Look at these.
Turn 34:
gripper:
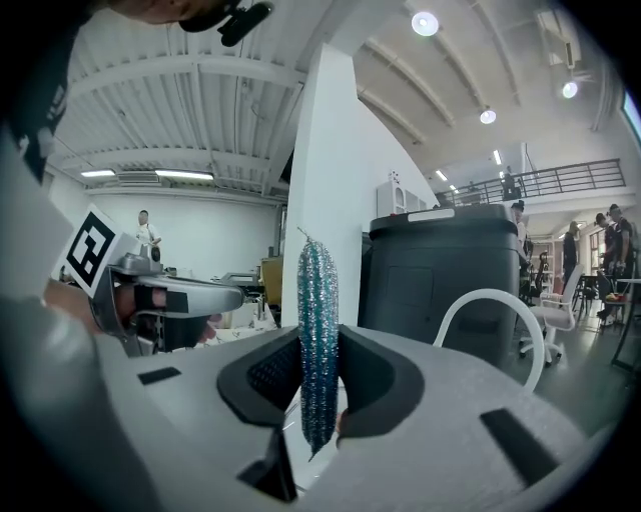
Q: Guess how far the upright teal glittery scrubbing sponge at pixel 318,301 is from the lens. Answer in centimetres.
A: 9 centimetres
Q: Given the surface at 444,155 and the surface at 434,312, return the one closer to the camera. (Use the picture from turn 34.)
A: the surface at 434,312
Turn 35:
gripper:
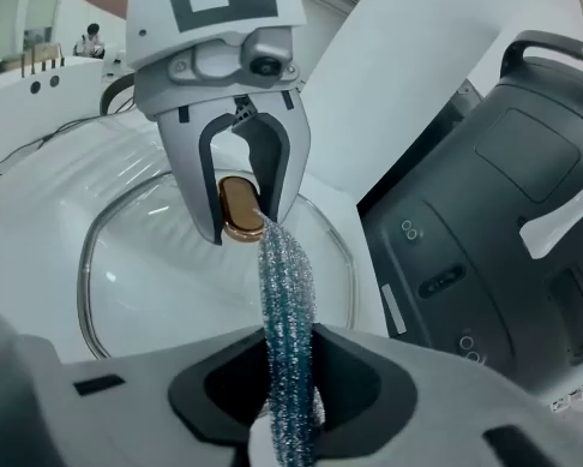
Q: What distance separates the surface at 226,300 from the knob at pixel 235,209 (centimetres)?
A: 9 centimetres
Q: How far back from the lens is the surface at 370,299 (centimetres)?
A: 20 centimetres
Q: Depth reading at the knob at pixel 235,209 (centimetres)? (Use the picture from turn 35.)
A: 14 centimetres
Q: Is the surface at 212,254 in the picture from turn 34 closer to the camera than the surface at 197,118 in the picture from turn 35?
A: no
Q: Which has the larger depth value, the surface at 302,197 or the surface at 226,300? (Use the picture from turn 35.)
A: the surface at 302,197
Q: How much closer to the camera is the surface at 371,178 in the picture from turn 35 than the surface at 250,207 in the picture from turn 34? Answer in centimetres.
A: 348 centimetres
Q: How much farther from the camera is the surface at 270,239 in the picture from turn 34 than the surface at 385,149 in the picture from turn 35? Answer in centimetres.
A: 371 centimetres
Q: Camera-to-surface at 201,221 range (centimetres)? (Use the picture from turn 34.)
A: 330 centimetres
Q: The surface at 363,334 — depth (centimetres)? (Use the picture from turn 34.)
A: 9 centimetres
